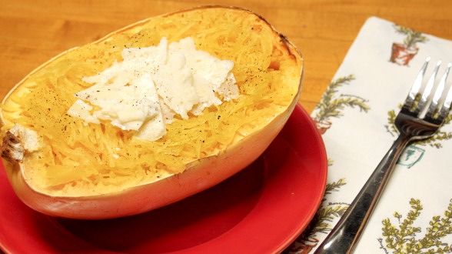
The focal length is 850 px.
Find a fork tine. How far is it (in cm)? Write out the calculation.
Position in the image: (427, 93)
Edge pixels: (419, 117), (440, 60)
Apparent size = sqrt((440 - 419)**2 + (117 - 60)**2) = 61 px
Physical size ~ 4.2 cm
Depth = focal length * physical size / apparent size = 850 * 4.2 / 61 = 58.5 cm
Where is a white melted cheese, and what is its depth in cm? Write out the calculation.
Position in the image: (155, 88)
Edge pixels: (68, 111), (230, 71)
Apparent size = sqrt((230 - 68)**2 + (111 - 71)**2) = 167 px
Physical size ~ 9.9 cm
Depth = focal length * physical size / apparent size = 850 * 9.9 / 167 = 50.4 cm
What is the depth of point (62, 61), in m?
0.52
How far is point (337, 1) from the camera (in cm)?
70.8
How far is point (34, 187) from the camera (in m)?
0.47
